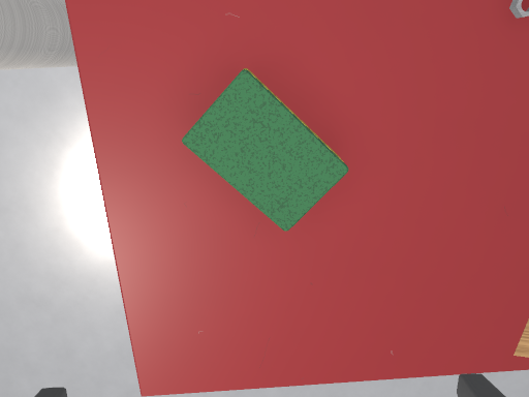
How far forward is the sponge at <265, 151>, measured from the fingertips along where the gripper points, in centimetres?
About 21.1 cm, forward only.
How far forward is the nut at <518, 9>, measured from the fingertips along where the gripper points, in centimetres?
About 23.7 cm, forward only.
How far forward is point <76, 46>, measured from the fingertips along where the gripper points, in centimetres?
About 25.1 cm, forward only.
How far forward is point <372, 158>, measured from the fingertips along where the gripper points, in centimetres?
About 25.0 cm, forward only.
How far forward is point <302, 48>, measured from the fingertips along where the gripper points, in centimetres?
About 24.9 cm, forward only.
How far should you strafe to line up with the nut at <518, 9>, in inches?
7.4 in right to line up with the nut at <518, 9>.
